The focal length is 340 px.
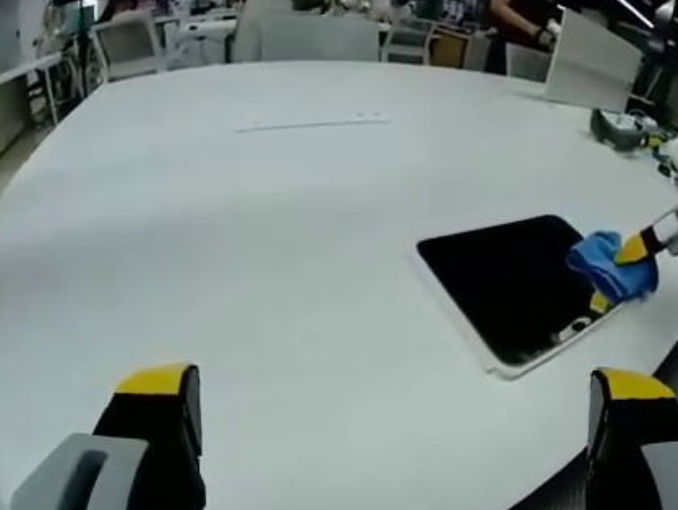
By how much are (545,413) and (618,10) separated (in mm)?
6614

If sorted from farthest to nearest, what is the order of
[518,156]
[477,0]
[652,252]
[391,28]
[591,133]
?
[477,0] > [391,28] > [591,133] > [518,156] > [652,252]

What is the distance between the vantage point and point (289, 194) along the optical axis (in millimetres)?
420

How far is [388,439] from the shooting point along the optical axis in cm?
20.2

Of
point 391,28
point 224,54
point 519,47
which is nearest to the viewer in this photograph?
point 519,47

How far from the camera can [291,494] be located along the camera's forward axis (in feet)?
0.565

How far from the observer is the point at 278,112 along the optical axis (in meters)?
0.651

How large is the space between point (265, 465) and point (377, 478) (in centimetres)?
7.0

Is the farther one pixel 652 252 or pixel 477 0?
pixel 477 0

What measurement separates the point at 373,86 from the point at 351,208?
0.604 meters

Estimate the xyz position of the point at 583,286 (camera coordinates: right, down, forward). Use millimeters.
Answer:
(258, 37, 299)

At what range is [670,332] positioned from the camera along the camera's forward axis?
0.245 metres

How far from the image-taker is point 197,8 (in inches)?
147.94

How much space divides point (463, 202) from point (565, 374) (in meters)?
0.257

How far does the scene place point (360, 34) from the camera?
108.2 cm

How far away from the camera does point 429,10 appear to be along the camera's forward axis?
2.927 m

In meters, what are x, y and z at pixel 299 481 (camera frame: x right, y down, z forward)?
(-0.030, 0.139, 0.179)

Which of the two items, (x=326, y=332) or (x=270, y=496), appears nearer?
(x=270, y=496)

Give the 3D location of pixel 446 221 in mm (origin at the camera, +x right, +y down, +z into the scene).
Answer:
(125, -39, 386)

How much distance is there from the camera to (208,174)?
1.485 feet

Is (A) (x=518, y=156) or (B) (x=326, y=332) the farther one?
(A) (x=518, y=156)

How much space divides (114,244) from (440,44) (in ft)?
14.205

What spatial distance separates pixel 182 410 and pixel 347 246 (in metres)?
0.274
